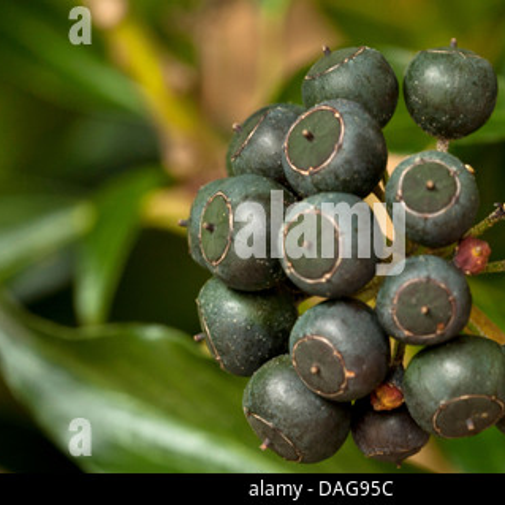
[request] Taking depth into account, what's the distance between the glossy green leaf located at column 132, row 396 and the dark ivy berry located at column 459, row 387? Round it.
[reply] 5 centimeters.
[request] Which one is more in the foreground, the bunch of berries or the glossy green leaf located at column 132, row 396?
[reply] The bunch of berries.
